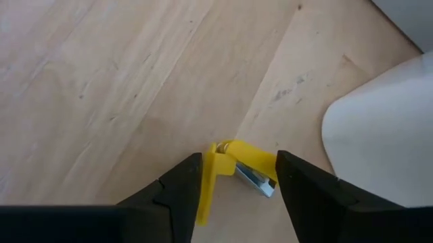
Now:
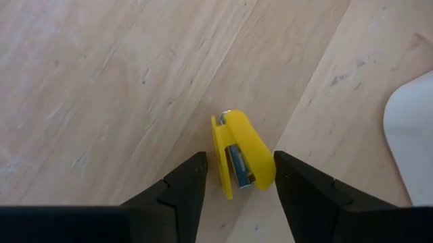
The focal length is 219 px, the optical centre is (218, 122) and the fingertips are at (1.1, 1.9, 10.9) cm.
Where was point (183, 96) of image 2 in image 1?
[126, 111]
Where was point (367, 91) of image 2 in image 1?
[306, 105]
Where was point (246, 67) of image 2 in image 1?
[193, 82]
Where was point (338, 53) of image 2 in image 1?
[280, 70]
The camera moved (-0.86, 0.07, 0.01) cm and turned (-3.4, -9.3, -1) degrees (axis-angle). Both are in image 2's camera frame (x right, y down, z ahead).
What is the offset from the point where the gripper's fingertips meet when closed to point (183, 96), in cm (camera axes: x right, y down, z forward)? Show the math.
In image 1: (126, 111)
Lens distortion: small
Without the rotation = (126, 111) rotated by (3.4, 9.3, 1) degrees = (165, 98)
Disparity in x = 165 - 183 = -18 px
Pixels from centre = 165 - 218 = -53 px
Depth = (focal length * move right - pixels from centre * move ahead) / disparity = (219 * (-0.86) - (-53) * 0.01) / (-18) = (-188.34 - (-0.53)) / (-18) = -187.81 / (-18) = 10.4 cm
Right of the camera = (x - centre x) * depth / focal length = (183 - 218) * 10.4 / 219 = -1.7 cm
Down from the camera = (y - centre y) * depth / focal length = (96 - 122) * 10.4 / 219 = -1.2 cm
From the fingertips = (right, down, depth) - fingertips = (-1.7, -1.2, 10.4) - (1.1, 1.9, 10.9) = (-2.8, -3.1, -0.5) cm
Between the fingers? no
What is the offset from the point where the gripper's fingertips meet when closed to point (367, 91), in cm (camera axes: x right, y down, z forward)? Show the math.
In image 1: (306, 105)
Lens distortion: small
Without the rotation = (306, 105) rotated by (3.4, 9.3, 1) degrees = (352, 92)
Disparity in x = 352 - 367 = -15 px
Pixels from centre = 352 - 218 = 134 px
Depth = (focal length * move right - pixels from centre * move ahead) / disparity = (219 * (-0.86) - 134 * 0.01) / (-15) = (-188.34 - 1.34) / (-15) = -189.68 / (-15) = 12.6 cm
Right of the camera = (x - centre x) * depth / focal length = (367 - 218) * 12.6 / 219 = 8.6 cm
Down from the camera = (y - centre y) * depth / focal length = (91 - 122) * 12.6 / 219 = -1.8 cm
From the fingertips = (right, down, depth) - fingertips = (8.6, -1.8, 12.6) - (1.1, 1.9, 10.9) = (7.5, -3.7, 1.7) cm
Between the fingers? no
